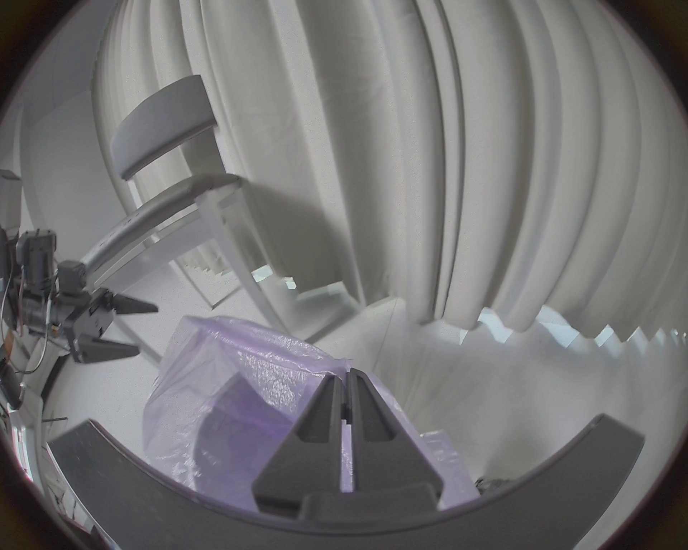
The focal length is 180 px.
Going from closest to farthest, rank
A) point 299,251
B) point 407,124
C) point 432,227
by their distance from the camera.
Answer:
point 407,124 → point 432,227 → point 299,251

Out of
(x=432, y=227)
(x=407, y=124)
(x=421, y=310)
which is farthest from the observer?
(x=421, y=310)

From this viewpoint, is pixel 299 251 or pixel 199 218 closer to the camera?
pixel 199 218

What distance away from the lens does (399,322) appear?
1.577 feet

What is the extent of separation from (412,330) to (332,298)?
27.7 cm

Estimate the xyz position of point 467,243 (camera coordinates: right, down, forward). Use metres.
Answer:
(0.209, -0.054, 0.273)

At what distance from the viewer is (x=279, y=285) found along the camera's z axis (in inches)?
28.84

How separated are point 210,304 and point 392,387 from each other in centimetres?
78.2

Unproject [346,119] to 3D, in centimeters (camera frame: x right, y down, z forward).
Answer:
(0.5, -26.3, 25.5)

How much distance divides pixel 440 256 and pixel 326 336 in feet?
1.152

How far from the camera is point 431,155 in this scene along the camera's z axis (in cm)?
21.5

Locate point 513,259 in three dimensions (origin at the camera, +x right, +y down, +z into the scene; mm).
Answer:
(342, -33, 289)

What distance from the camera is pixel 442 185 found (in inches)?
9.45

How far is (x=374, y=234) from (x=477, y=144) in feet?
0.852

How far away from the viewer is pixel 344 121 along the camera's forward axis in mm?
255

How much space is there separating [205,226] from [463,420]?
0.567 metres

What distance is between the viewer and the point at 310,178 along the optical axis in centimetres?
41.4

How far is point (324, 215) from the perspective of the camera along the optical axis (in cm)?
47.2

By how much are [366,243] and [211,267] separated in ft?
2.897

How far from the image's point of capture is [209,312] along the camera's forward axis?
69.2 cm

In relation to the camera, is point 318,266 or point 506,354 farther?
point 318,266

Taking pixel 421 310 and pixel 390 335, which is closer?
pixel 421 310

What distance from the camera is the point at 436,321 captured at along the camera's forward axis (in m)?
0.452
